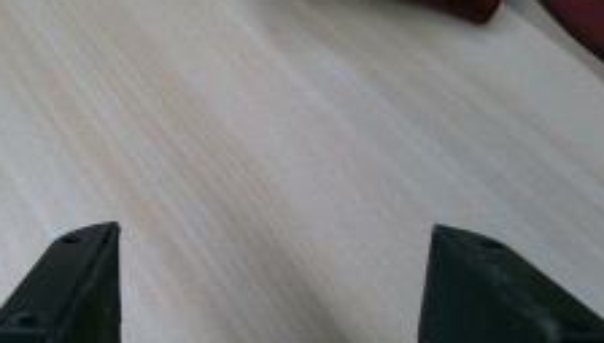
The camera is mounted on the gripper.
Estimate the real-world distance between the surface at [179, 82] and the surface at [551, 93]. (Unit: centimeters) Reply in plain English.
I'd say 9.8 cm.
Estimate the real-world distance between the surface at [492, 117] and the surface at [381, 149]. (Unit: centimeters) Reply in plain English.
I'd say 2.9 cm.
Estimate the real-world distance between the surface at [308, 152] and the surface at [440, 257]. (Unit: centimeters) Reply in plain English.
I'd say 6.7 cm.
distance camera the surface at [440, 257]
(Unit: centimeters) Reply in plain English.
About 9.8 cm.
Who's farther from the camera here, the surface at [373, 295] or the surface at [179, 82]? Reply in plain English.
Looks like the surface at [179, 82].
Range to the surface at [492, 117]? (Unit: centimeters) Reply in plain English.
Approximately 16.0 cm.
